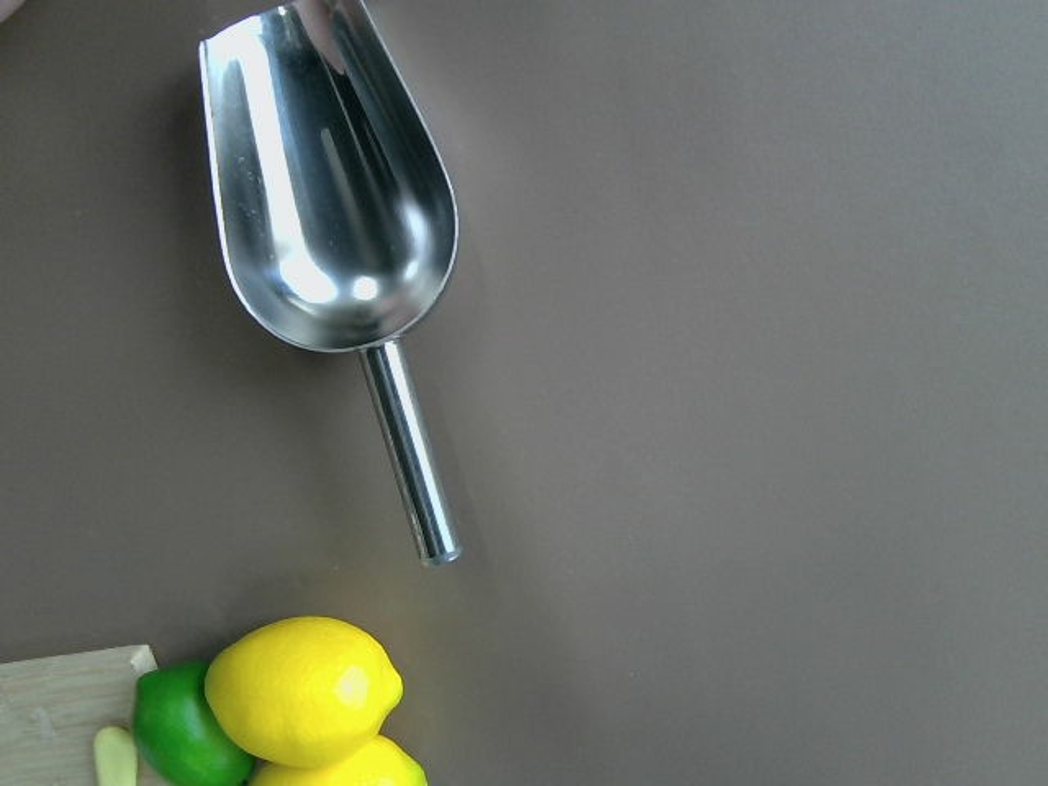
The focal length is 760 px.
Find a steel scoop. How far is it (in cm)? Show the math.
Position in the image: (336, 197)
Edges: (240, 302), (452, 269)
Size in the image = √((452 - 240)² + (302 - 269)²) = 215 px
Actual size ≈ 8.7 cm
Distance = focal length × actual size / size in the image = 760 × 8.7 / 215 = 30.8 cm
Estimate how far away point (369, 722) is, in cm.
35.0
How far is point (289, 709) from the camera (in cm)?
33.7
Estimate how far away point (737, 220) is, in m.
0.331
